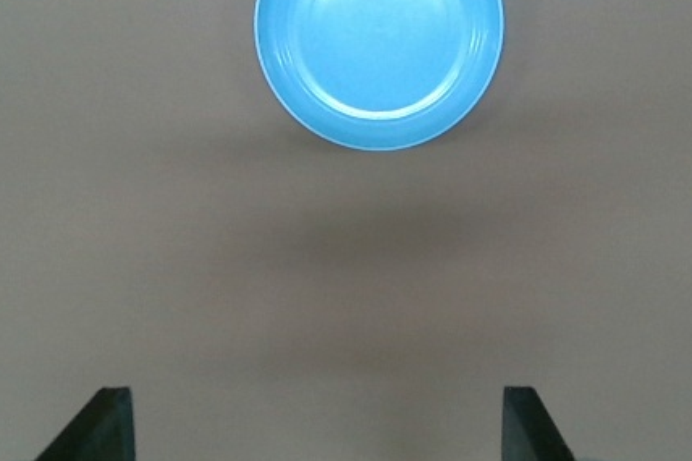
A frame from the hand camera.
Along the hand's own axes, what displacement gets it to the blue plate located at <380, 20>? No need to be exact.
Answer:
Move the gripper 3 centimetres to the right, 15 centimetres up and 36 centimetres forward.
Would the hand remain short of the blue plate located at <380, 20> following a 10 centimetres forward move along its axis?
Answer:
Yes
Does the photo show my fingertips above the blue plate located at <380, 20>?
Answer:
No.
